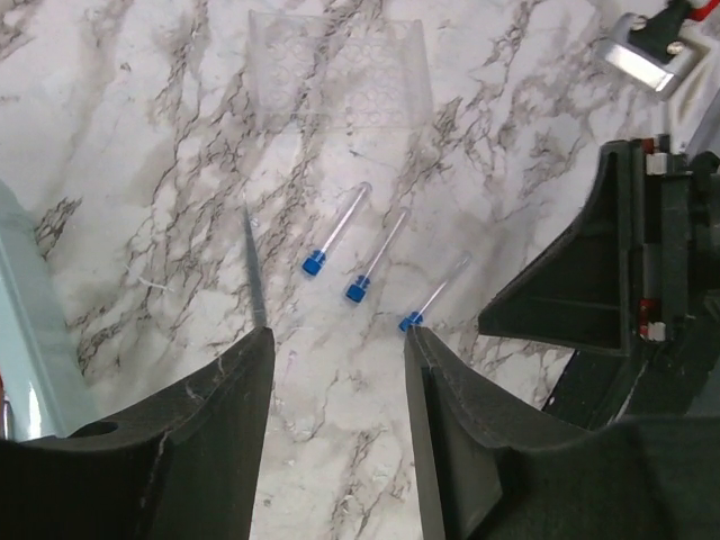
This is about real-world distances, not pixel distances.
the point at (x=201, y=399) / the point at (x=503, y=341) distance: 343 millimetres
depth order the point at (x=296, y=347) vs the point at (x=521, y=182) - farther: the point at (x=521, y=182)
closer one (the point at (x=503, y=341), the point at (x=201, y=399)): the point at (x=201, y=399)
